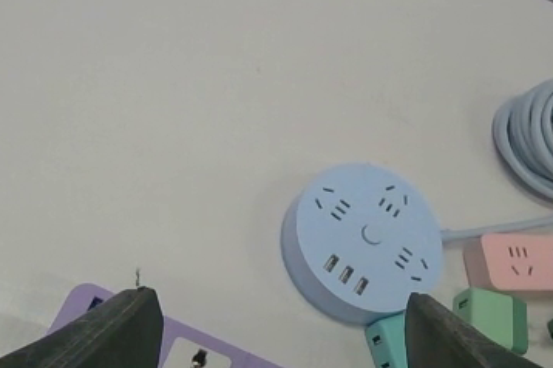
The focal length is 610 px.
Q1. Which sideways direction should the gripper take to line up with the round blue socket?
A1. right

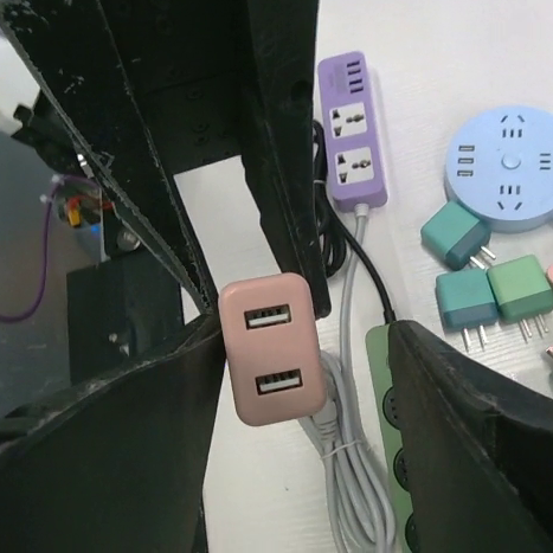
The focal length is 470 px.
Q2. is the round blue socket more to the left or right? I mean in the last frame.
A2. right

